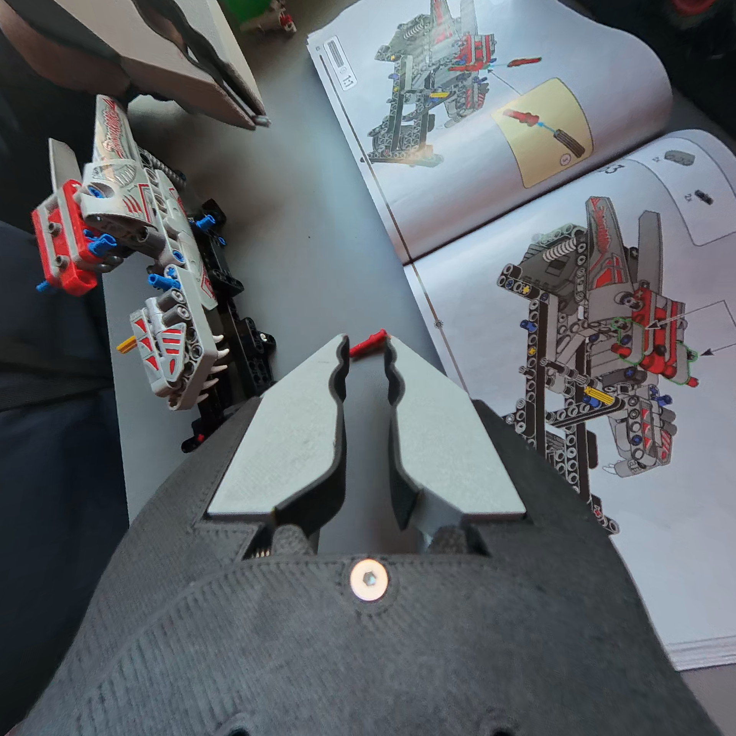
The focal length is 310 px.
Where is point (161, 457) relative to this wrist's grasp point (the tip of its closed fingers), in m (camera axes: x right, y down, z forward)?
(-0.138, 0.074, 0.055)

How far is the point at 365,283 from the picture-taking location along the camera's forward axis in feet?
0.585

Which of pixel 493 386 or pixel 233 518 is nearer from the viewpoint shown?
pixel 233 518

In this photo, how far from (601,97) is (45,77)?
351 mm

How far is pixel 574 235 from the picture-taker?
12.9 cm

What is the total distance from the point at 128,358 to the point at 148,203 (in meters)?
0.142

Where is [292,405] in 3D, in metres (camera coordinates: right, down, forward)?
(-0.023, 0.011, 0.092)

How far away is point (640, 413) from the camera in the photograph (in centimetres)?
12.5

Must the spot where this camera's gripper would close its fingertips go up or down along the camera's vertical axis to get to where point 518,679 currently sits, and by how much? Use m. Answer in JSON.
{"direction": "down", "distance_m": 0.055}

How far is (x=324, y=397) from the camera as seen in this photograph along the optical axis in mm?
95

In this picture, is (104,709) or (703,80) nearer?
(104,709)

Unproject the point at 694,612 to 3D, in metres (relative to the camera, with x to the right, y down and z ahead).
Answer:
(0.118, 0.088, 0.111)

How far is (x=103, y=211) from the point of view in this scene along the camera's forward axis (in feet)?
0.405

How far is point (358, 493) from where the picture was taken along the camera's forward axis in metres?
0.160

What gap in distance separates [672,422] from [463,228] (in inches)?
4.78

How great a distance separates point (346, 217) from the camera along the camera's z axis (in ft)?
0.624

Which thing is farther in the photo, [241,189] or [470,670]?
[241,189]

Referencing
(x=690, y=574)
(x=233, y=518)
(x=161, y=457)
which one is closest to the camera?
(x=233, y=518)

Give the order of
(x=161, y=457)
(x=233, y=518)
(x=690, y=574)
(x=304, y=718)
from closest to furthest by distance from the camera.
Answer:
(x=304, y=718)
(x=233, y=518)
(x=690, y=574)
(x=161, y=457)

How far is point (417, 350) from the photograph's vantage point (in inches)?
6.39

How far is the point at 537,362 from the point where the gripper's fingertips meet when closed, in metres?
0.078

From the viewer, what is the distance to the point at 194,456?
0.075 metres

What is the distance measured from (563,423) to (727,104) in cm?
14.5

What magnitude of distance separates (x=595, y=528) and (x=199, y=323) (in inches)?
5.80

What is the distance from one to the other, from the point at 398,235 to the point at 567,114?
0.283 ft

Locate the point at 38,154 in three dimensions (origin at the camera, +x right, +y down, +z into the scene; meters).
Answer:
(-0.280, -0.181, 0.263)

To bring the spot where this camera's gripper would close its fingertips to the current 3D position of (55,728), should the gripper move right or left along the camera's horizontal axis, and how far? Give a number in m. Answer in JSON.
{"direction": "left", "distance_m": 0.039}
